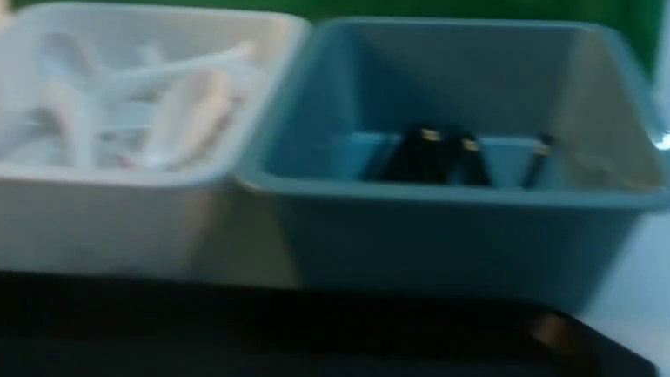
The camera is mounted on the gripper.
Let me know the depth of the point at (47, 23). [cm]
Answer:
65.4 cm
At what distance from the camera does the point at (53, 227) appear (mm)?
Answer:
443 mm
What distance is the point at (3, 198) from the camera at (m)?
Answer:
0.430 m
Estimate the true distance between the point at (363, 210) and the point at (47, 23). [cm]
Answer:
37.7 cm
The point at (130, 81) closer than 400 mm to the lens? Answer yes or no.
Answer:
no
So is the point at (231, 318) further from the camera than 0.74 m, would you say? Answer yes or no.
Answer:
no
